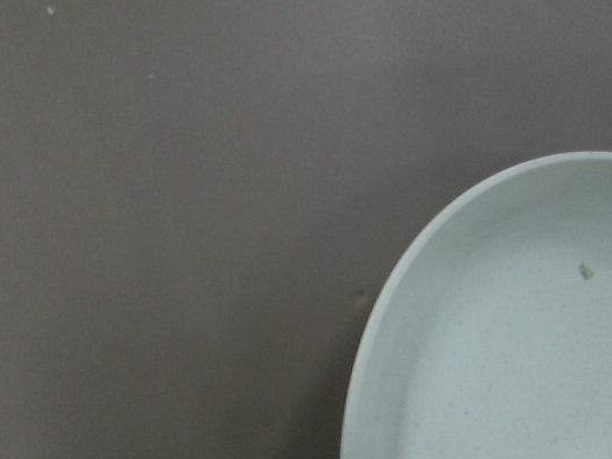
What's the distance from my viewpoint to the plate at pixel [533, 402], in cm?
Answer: 16.7
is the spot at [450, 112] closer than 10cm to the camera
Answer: no
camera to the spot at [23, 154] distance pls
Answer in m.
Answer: 0.153
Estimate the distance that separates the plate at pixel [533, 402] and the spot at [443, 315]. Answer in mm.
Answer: 41
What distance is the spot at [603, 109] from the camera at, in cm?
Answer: 20.4
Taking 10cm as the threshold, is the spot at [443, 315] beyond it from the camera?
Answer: yes
